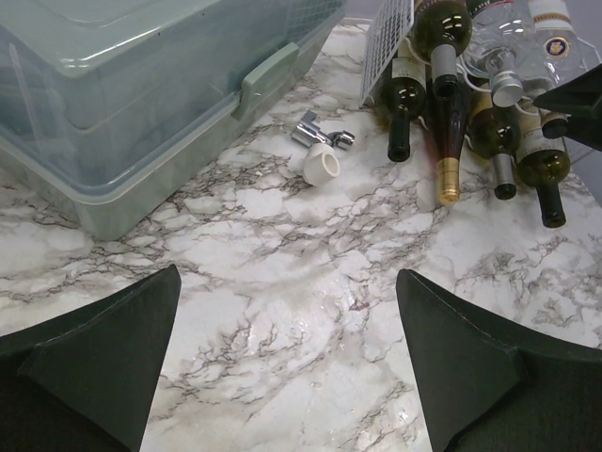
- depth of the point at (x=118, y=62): 20.9 cm
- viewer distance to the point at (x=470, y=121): 60.8 cm
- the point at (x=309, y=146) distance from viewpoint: 49.5 cm
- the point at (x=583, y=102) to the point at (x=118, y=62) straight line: 47.0 cm
